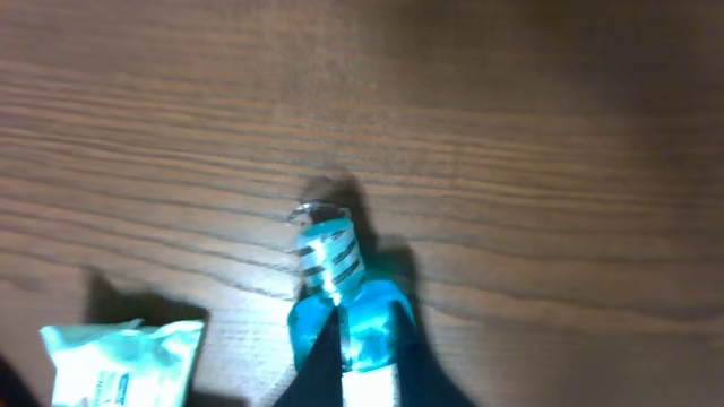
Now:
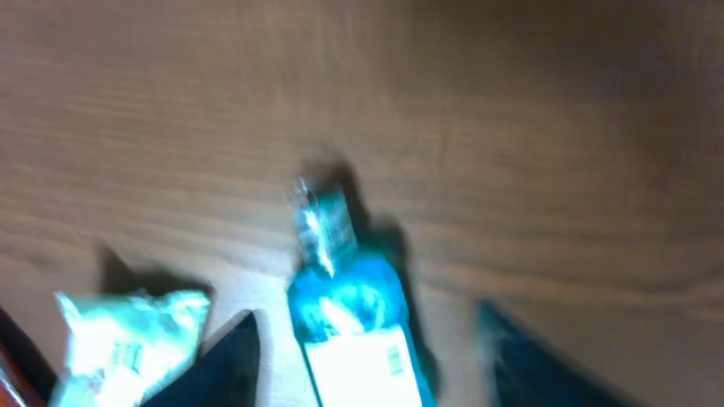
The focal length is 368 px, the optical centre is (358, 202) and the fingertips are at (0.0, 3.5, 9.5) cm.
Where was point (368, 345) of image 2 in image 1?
[376, 380]
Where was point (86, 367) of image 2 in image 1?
[67, 398]
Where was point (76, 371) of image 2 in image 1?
[58, 401]
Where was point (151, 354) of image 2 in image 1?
[137, 383]
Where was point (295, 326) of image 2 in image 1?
[297, 354]
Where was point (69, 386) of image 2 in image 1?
out of view
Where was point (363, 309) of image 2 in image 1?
[371, 339]
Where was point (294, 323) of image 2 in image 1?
[295, 351]
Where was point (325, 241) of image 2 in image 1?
[329, 265]
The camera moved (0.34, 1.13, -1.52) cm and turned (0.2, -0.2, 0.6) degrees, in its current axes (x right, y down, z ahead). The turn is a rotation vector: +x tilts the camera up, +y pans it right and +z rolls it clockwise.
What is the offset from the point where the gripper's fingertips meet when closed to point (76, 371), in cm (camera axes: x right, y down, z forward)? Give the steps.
In image 1: (58, 401)
Lens distortion: small
Corrected for the turn = (58, 401) rotated by (-0.2, 0.2, -0.6) degrees = (62, 405)
Shift in y = 405 - 371 = 34 px
Pixels from centre = 405 - 202 = 203 px
Depth = (focal length × move down - pixels from centre × move ahead) / shift = (368 × 1.13 - 203 × (-1.52)) / 34 = (415.84 - (-308.56)) / 34 = 724.4 / 34 = 21.3 cm
Right of the camera ≈ -16.6 cm
Down from the camera ≈ 9.9 cm
Offset = (right, down, depth) - fingertips = (-16.6, 9.9, 21.3) - (0.0, 3.5, 9.5) = (-16.6, 6.4, 11.8) cm
Would the fingertips close on that exact spot? no
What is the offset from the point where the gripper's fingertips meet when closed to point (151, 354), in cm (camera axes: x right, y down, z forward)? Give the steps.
In image 1: (137, 383)
Lens distortion: small
Corrected for the turn = (137, 383) rotated by (-0.2, 0.2, -0.6) degrees = (140, 387)
Shift in y = 387 - 354 = 33 px
Pixels from centre = 387 - 202 = 185 px
Depth = (focal length × move down - pixels from centre × move ahead) / shift = (368 × 1.13 - 185 × (-1.52)) / 33 = (415.84 - (-281.2)) / 33 = 697.04 / 33 = 21.1 cm
Right of the camera ≈ -12.0 cm
Down from the camera ≈ 8.8 cm
Offset = (right, down, depth) - fingertips = (-12.0, 8.8, 21.1) - (0.0, 3.5, 9.5) = (-12.0, 5.3, 11.6) cm
Would the fingertips close on that exact spot? no
